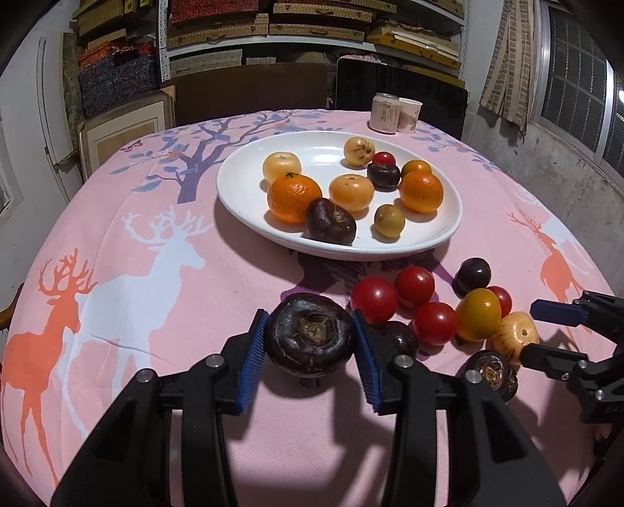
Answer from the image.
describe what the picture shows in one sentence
A gripper with blue pads is at a dark round item on a pink deer-print tablecloth, with loose fruit and a white plate of more fruit nearby.

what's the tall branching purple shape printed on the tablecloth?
A tree

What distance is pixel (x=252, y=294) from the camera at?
around 16.3 cm

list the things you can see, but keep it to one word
Fruit

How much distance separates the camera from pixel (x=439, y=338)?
around 12.7 cm

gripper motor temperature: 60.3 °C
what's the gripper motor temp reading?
60.3 °C

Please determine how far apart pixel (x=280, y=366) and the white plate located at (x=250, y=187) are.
around 19.5 cm

